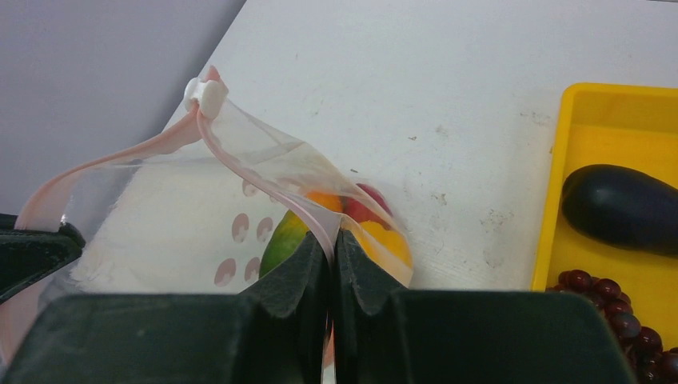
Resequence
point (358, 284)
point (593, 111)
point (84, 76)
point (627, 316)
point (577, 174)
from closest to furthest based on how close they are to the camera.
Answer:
point (358, 284) < point (627, 316) < point (577, 174) < point (593, 111) < point (84, 76)

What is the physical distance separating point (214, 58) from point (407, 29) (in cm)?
37.5

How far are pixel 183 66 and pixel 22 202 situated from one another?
1.148 feet

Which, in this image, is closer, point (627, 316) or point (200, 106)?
point (200, 106)

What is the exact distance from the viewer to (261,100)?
23.47 inches

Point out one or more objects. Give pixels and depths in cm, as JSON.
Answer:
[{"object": "dark purple eggplant", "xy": [620, 208], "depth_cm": 31.2}]

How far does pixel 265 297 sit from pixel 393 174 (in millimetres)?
407

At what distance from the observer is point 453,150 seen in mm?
454

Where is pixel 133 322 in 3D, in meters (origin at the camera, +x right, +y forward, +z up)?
(-0.019, 0.032, -0.012)

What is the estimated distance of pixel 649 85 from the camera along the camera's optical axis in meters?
0.408

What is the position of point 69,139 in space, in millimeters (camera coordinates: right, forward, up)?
(-423, 544, 82)

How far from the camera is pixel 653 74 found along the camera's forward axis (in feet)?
1.348

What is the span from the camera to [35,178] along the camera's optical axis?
52.1 cm

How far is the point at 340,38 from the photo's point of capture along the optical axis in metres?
0.592

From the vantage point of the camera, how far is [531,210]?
398 mm

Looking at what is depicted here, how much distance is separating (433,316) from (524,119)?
18.86 inches

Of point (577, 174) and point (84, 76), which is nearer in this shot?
point (577, 174)

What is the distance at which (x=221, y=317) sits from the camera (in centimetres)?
3.4
